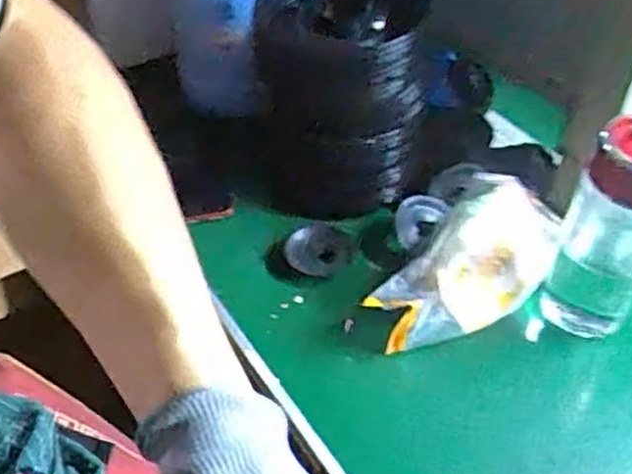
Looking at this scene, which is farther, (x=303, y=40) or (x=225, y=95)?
(x=225, y=95)

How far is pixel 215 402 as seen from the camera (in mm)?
239

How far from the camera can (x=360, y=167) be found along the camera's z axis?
2.195 ft

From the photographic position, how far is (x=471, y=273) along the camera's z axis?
0.593 m

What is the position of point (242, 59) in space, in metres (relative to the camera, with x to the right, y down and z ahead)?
(-0.075, -0.179, 0.740)

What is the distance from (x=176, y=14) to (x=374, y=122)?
267 mm

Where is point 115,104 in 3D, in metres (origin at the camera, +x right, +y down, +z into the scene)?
(-0.081, -0.054, 0.291)

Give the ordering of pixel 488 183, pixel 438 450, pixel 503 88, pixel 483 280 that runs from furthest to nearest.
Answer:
1. pixel 503 88
2. pixel 488 183
3. pixel 483 280
4. pixel 438 450

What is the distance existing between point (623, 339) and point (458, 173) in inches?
7.70

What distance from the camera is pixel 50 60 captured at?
10.97 inches

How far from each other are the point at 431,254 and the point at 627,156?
0.501 feet

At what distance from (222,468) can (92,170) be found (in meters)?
0.120

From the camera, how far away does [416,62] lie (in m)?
0.615

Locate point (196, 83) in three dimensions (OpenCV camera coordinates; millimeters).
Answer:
(-133, -170, 807)

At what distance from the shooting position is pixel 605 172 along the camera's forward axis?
0.515m

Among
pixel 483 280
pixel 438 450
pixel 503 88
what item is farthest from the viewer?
pixel 503 88

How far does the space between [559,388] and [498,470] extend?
3.34 inches

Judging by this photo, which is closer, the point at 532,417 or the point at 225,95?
the point at 532,417

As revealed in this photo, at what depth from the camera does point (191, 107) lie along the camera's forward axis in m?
0.835

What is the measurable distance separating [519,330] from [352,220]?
17.7 cm

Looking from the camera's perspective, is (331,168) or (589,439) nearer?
(589,439)

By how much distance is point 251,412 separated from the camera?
243 mm

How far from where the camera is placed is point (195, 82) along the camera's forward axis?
31.81 inches
